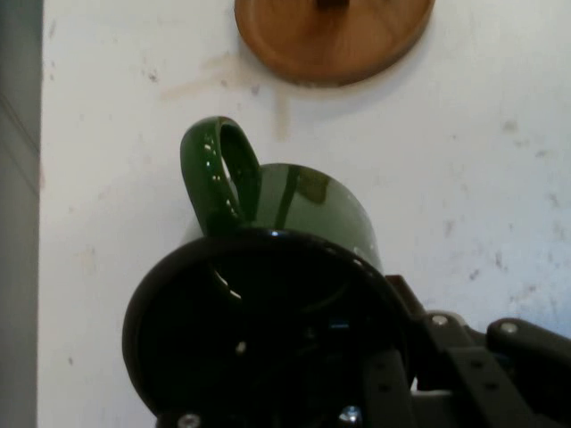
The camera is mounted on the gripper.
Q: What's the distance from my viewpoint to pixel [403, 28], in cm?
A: 38 cm.
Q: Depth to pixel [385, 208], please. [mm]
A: 347 mm.
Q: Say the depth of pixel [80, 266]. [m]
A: 0.39 m.
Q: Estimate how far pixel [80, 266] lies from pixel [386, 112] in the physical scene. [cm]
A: 24 cm.
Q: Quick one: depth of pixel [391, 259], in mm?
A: 334 mm.
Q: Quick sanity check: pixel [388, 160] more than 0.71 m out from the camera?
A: No.
